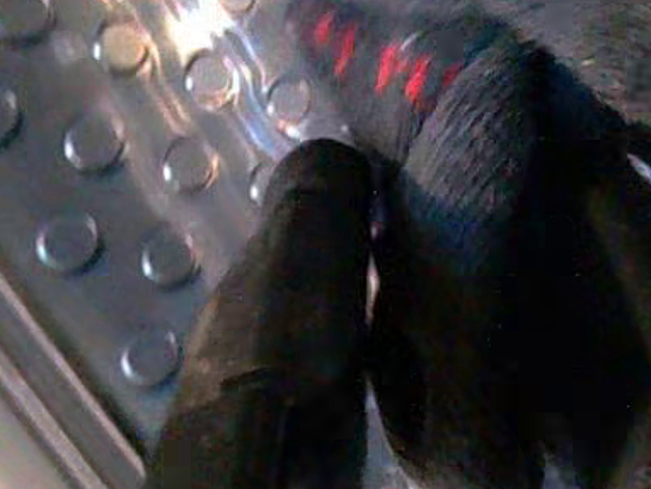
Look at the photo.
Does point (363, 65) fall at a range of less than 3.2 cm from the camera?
no
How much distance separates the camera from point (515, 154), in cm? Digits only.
6.5
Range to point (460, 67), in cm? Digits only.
6.4
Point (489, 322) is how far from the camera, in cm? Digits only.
7.1
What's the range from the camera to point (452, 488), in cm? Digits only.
7.9
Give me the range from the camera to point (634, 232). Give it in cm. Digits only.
6.2
